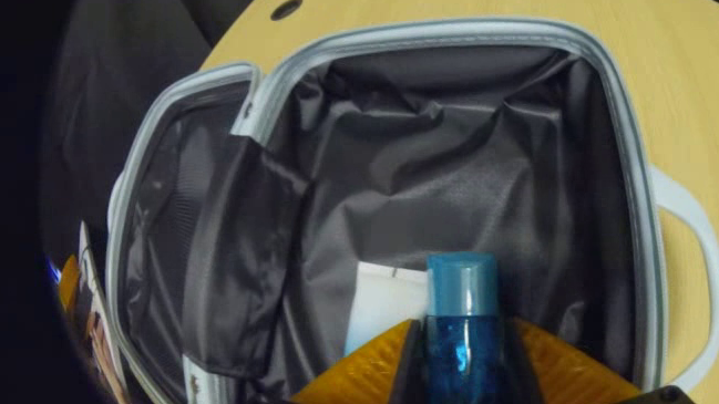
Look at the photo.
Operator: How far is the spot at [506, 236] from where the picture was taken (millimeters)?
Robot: ~188 millimeters
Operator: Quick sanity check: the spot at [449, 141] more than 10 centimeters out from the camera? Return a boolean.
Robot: true
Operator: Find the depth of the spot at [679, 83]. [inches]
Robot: ~7.7 inches
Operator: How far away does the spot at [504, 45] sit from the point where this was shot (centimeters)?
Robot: ~17.2 centimeters
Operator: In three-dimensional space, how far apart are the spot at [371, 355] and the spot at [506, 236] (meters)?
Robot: ~0.116 meters
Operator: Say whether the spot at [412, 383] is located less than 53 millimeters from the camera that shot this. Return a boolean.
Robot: false
